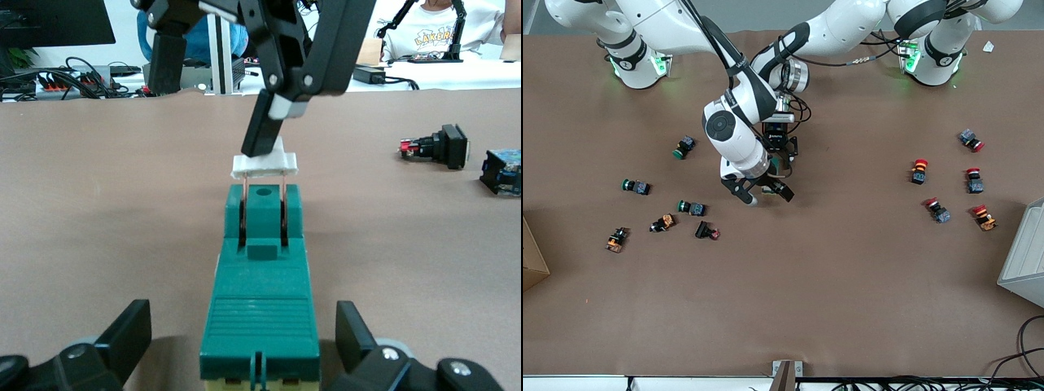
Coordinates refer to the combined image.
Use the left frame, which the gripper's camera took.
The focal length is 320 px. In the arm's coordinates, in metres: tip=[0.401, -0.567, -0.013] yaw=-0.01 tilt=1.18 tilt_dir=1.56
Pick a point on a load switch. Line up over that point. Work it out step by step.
Load switch: pixel (260, 302)
Spot straight below the gripper: (242, 318)
Error right in the picture ≈ 0.009 m
Error up in the picture ≈ -0.023 m (as if seen from straight overhead; perspective puts the point's pixel above the landing spot)
Picture right, in the arm's axes = (cos(yaw), sin(yaw)) = (cos(-0.01), sin(-0.01)) = (1.000, -0.010)
Picture up, in the arm's axes = (-sin(yaw), cos(yaw)) = (0.010, 1.000)
Move = error right × picture right + error up × picture up = 0.009 × (1.000, -0.010) + (-0.023) × (0.010, 1.000) = (0.009, -0.023) m
Target = tip + move = (0.401, -0.567) + (0.009, -0.023) = (0.410, -0.590) m
Distance to move = √(0.009² + (-0.023)²) = 0.025 m
Lined up before the move (within 0.02 m)? 0.025 ≥ 0.02, so no
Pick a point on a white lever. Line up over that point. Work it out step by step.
White lever: pixel (262, 165)
Spot straight below the gripper: (242, 318)
Error right in the picture ≈ 0.011 m
Error up in the picture ≈ 0.064 m
Picture right, in the arm's axes = (cos(yaw), sin(yaw)) = (cos(-0.01), sin(-0.01)) = (1.000, -0.010)
Picture up, in the arm's axes = (-sin(yaw), cos(yaw)) = (0.010, 1.000)
Move = error right × picture right + error up × picture up = 0.011 × (1.000, -0.010) + 0.064 × (0.010, 1.000) = (0.012, 0.064) m
Target = tip + move = (0.401, -0.567) + (0.012, 0.064) = (0.413, -0.503) m
Distance to move = √(0.012² + 0.064²) = 0.065 m
Lined up before the move (within 0.02 m)? 0.065 ≥ 0.02, so no
